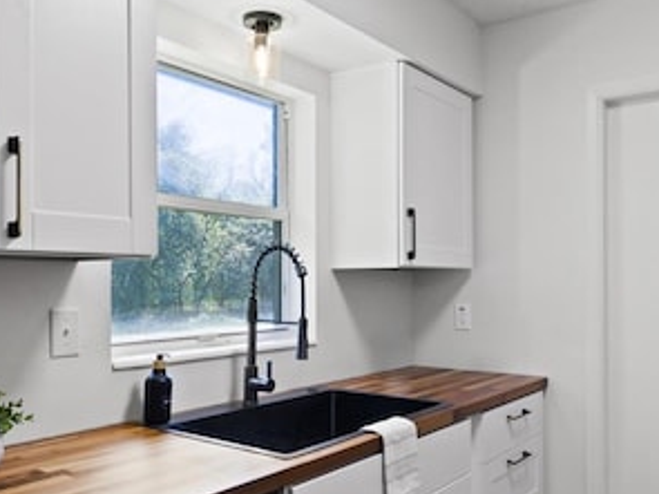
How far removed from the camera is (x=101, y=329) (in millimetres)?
1845

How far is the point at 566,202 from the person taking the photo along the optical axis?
9.56 ft

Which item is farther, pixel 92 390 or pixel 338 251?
pixel 338 251

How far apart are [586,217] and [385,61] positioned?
1.03m

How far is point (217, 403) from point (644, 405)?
5.66 feet

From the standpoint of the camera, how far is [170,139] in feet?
7.40

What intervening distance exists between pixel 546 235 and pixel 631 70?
0.72m

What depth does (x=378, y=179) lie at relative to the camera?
2.68m

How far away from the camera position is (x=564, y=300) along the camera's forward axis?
288 centimetres

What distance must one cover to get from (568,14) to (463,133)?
0.63 metres

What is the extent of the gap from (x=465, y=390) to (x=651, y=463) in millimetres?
883

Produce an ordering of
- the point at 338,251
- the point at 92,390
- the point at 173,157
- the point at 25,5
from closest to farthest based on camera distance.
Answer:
the point at 25,5 → the point at 92,390 → the point at 173,157 → the point at 338,251

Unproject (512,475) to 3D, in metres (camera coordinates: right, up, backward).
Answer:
(0.69, -0.86, -2.57)

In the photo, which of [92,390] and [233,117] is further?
[233,117]

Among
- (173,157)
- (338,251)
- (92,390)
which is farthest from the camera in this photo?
(338,251)

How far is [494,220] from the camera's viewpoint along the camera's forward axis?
10.2 ft

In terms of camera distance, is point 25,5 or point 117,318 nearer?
point 25,5

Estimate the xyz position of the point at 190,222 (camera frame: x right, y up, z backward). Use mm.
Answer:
(-458, 76, -2324)

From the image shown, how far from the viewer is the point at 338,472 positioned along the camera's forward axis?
163cm

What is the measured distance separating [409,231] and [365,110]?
19.6 inches

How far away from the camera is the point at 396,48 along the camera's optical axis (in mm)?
2561

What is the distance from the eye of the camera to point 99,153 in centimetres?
155

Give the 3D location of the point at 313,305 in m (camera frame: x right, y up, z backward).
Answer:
(-0.06, -0.23, -2.67)
